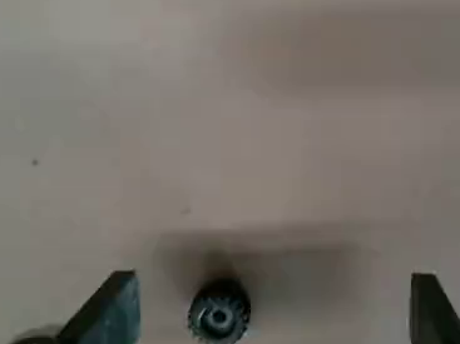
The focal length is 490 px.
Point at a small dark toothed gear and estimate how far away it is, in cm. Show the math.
Position in the image: (218, 318)
Edge pixels: (188, 313), (250, 313)
Apparent span = 250 - 188 = 62 px
Real span ~ 2.2 cm
Depth = focal length * real span / apparent span = 490 * 2.2 / 62 = 17.4 cm
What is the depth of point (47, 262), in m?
0.181
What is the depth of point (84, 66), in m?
0.168
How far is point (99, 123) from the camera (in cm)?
17.2
